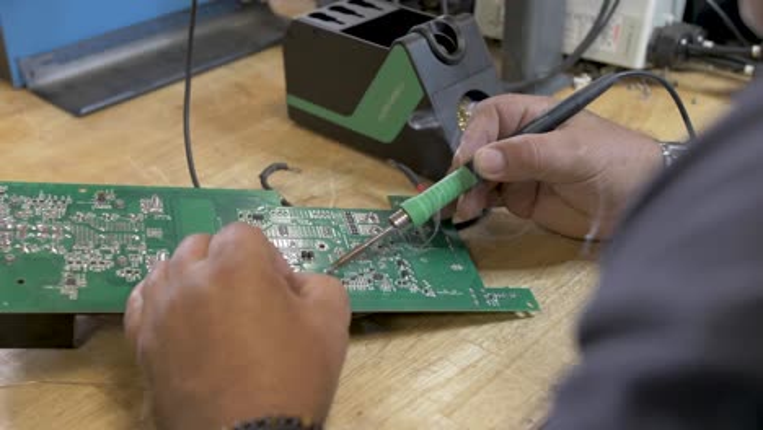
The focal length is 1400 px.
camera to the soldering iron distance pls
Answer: 30.9 inches.
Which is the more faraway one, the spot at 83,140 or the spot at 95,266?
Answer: The spot at 83,140.
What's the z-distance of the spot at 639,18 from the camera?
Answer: 38.7 inches.
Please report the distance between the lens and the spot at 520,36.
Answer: 37.4 inches.
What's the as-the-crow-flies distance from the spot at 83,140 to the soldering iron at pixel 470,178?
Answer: 10.3 inches.
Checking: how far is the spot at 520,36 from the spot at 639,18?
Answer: 3.7 inches.
